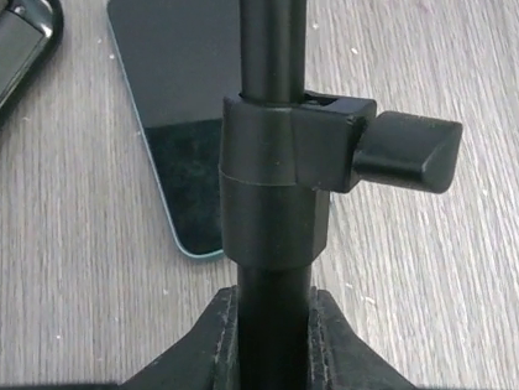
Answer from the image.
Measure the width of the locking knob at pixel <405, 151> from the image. 1.6 cm.
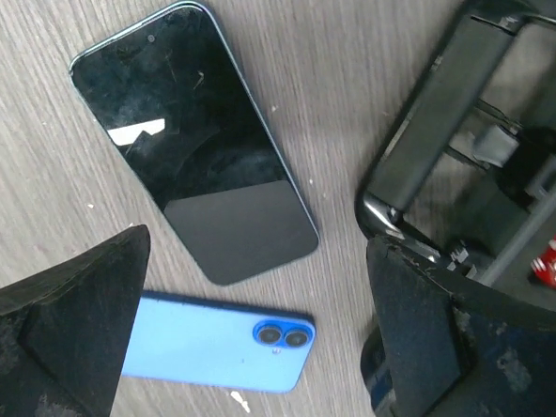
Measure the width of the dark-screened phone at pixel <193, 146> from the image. 7.0 cm.
